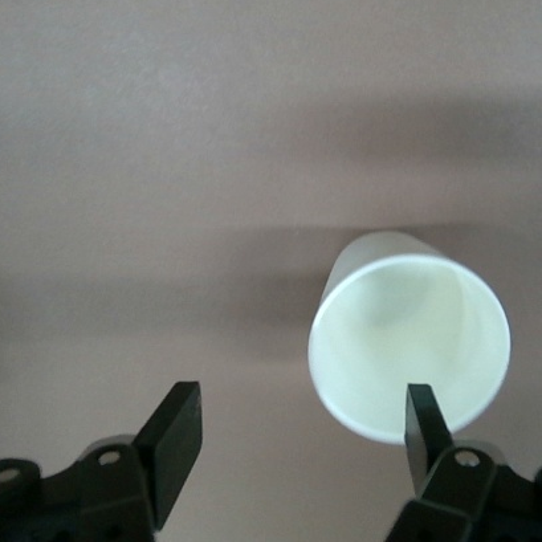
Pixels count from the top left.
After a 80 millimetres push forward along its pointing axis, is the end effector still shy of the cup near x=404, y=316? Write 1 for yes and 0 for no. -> 1
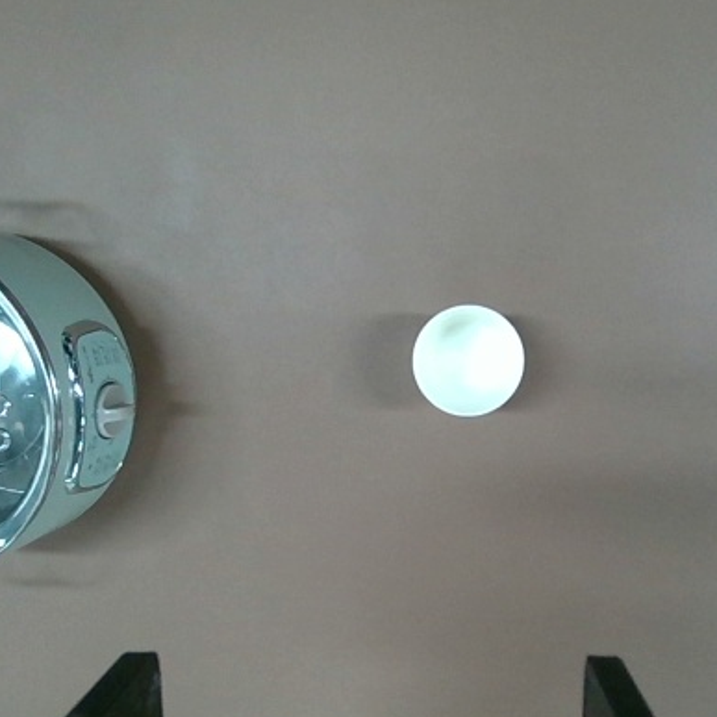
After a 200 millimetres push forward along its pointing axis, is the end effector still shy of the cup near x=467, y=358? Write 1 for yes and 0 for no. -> 1
